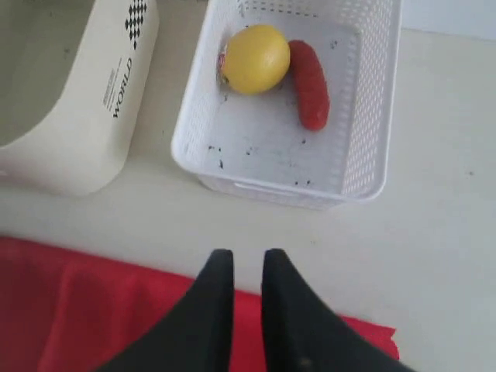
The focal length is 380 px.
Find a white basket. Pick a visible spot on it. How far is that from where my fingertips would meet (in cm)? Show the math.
Where the fingertips would meet: pixel (251, 278), depth ≈ 12.0 cm
White basket: pixel (287, 101), depth ≈ 36.2 cm
Forward = object depth - fingertip depth = 36.2 - 12.0 = 24.2 cm
Right of the fingertips ≈ 3.7 cm
Down from the fingertips ≈ -9.9 cm
Total distance = √(forward² + right² + down²) = √(24.2² + 3.7² + (-9.9)²) = 26.4 cm
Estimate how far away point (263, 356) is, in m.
0.30
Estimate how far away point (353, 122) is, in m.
0.35
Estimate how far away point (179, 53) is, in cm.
38.2
